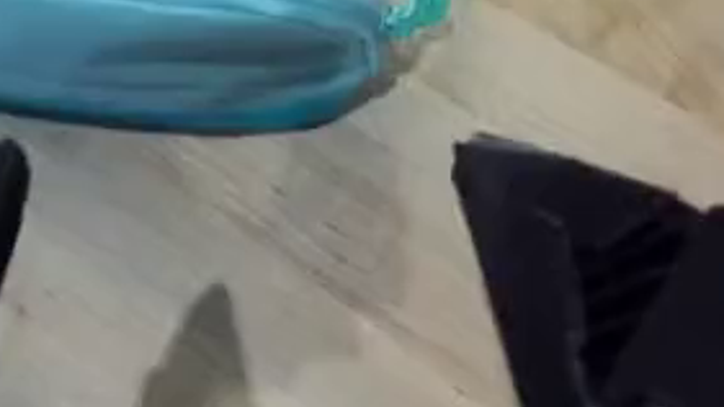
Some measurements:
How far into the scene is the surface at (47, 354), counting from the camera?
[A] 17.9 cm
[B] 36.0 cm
[B]
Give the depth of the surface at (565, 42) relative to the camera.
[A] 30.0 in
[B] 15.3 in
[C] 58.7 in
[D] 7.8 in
[B]
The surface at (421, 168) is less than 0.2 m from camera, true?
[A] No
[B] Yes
[A]
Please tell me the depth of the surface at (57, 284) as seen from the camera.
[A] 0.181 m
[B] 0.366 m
[B]
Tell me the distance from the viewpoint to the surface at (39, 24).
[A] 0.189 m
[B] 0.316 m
[B]
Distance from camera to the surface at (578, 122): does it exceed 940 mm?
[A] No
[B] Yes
[A]
